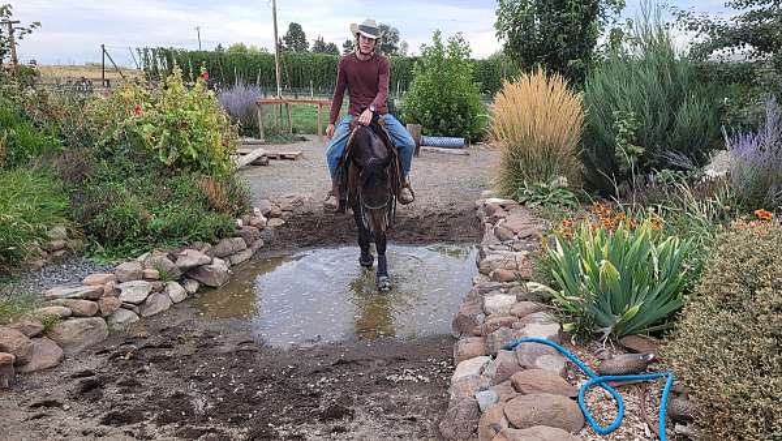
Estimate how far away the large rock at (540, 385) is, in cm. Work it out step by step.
Opposite edges: (510, 381), (576, 386)
True span ~ 32.1 cm
Span in pixels = sqrt((576 - 510)**2 + (386 - 381)**2) = 66 px
Focal length ~ 640 px
Distance = focal length * true span / span in pixels = 640 * 32.1 / 66 = 311.3 cm
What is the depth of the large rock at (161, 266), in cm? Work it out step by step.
Opposite edges: (148, 255), (179, 277)
True span ~ 35.0 cm
Span in pixels = sqrt((179 - 148)**2 + (277 - 255)**2) = 38 px
Distance = focal length * true span / span in pixels = 640 * 35.0 / 38 = 589.5 cm
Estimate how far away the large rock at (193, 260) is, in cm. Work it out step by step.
Opposite edges: (175, 264), (208, 255)
True span ~ 32.4 cm
Span in pixels = sqrt((208 - 175)**2 + (264 - 255)**2) = 34 px
Distance = focal length * true span / span in pixels = 640 * 32.4 / 34 = 609.9 cm
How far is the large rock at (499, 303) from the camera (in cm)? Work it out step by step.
Opposite edges: (482, 304), (516, 300)
True span ~ 23.9 cm
Span in pixels = sqrt((516 - 482)**2 + (304 - 300)**2) = 34 px
Distance = focal length * true span / span in pixels = 640 * 23.9 / 34 = 449.9 cm
